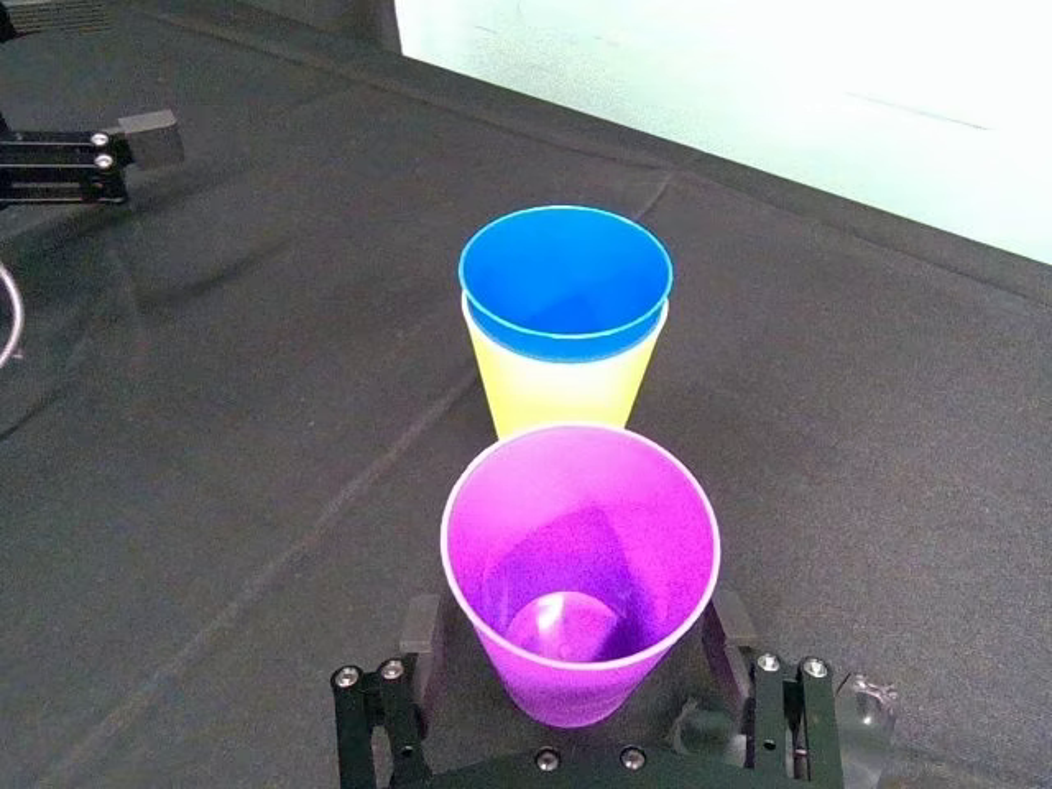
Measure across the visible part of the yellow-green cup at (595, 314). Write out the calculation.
True span ~ 5.8 cm
Edge pixels: (467, 327), (667, 308)
Apparent span = sqrt((667 - 467)**2 + (327 - 308)**2) = 201 px
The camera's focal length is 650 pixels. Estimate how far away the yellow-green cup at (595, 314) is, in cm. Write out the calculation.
Distance = focal length * true span / apparent span = 650 * 5.8 / 201 = 18.8 cm
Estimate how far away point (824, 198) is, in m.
0.38
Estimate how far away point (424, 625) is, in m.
0.16
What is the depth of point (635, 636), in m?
0.20
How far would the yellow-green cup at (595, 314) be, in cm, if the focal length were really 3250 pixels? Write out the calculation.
Distance = focal length * true span / apparent span = 3250 * 5.8 / 201 = 93.8 cm
